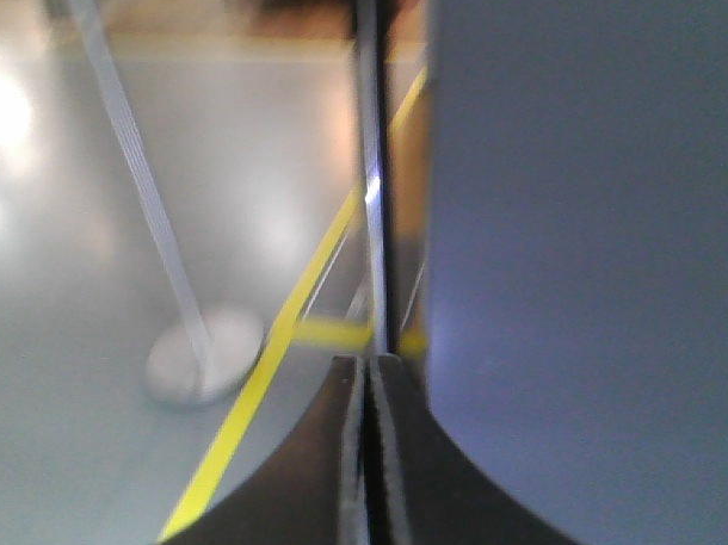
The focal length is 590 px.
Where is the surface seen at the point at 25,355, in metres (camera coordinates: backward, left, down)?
(-1.639, 0.921, 0.227)

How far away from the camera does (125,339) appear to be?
1.639m

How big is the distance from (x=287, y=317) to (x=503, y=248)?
3.766 ft

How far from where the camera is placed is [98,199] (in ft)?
7.808

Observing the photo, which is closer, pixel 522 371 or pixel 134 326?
pixel 522 371

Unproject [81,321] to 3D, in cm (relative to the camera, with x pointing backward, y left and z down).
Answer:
(-173.2, 81.5, 14.1)

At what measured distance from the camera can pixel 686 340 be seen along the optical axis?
54.0 cm

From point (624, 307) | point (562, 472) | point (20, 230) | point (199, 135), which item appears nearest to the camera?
point (624, 307)

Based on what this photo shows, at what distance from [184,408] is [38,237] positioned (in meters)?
1.183

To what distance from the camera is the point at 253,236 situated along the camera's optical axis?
2.002m

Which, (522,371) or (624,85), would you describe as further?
(522,371)

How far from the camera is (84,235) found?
2.155 metres

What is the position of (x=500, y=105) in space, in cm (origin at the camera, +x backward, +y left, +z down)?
(-45.6, -10.6, -13.0)

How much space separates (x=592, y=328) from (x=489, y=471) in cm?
25.1

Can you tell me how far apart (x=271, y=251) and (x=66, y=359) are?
0.659 metres

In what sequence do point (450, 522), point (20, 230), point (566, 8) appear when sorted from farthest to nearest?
point (20, 230)
point (566, 8)
point (450, 522)

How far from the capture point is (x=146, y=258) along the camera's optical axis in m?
1.971

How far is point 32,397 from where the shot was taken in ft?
4.919

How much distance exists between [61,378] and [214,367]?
425 millimetres

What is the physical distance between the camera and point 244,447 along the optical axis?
1.295 meters

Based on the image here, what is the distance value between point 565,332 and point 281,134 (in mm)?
2341

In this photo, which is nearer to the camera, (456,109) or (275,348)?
(456,109)

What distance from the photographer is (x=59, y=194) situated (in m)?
2.471
